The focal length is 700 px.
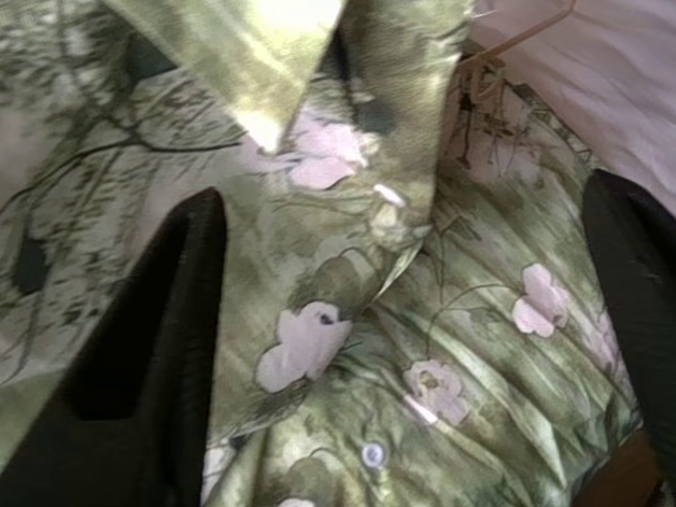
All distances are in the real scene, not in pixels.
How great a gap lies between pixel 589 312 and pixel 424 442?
144mm

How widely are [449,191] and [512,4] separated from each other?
180 millimetres

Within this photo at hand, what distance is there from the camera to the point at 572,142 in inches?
18.91

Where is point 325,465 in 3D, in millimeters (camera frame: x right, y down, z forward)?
(-7, 110, 366)

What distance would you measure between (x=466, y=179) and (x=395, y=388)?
0.491 ft

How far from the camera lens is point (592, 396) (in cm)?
43.2

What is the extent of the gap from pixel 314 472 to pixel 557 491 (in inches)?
5.99

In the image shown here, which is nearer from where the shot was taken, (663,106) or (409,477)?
(409,477)

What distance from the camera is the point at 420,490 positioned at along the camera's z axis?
375mm

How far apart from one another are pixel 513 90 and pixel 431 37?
34.9 centimetres

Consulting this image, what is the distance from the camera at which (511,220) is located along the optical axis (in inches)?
17.82

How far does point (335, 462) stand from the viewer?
0.368 m

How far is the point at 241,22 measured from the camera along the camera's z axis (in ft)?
0.454

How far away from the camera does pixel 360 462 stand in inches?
14.53

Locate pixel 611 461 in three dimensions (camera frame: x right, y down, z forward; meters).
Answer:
(0.182, 0.139, 0.467)

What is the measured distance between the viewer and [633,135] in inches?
19.89

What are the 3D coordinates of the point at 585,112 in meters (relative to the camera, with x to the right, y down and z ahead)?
(0.179, -0.102, 0.503)

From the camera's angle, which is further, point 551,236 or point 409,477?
point 551,236

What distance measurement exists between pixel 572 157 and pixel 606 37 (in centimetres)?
12.5

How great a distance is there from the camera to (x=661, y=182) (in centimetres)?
49.8
